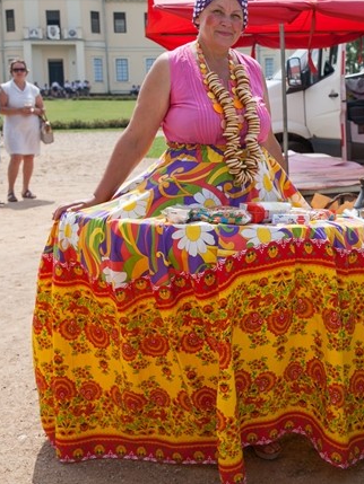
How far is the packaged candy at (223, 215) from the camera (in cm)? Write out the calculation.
Opposite edges: (189, 213), (250, 217)
True size ~ 23.3 cm
Size in pixels = sqrt((250 - 189)**2 + (217 - 213)**2) = 61 px
Focal length ~ 720 px
Distance from the camera = focal length * true size / size in pixels = 720 * 23.3 / 61 = 275.0 cm
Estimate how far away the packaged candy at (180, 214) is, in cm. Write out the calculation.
Opposite edges: (162, 213), (194, 213)
True size ~ 12.3 cm
Size in pixels = 194 - 162 = 32 px
Distance from the camera = focal length * true size / size in pixels = 720 * 12.3 / 32 = 276.8 cm
